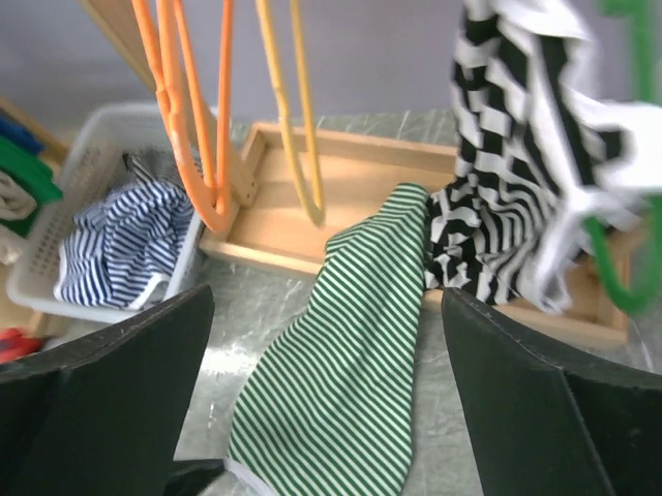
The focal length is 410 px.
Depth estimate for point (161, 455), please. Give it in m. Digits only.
0.108
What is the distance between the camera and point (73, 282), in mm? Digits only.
532
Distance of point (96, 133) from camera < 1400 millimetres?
yes
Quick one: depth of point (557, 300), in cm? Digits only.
28.7
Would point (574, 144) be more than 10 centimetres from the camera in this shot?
yes
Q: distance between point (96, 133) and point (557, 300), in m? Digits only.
0.723
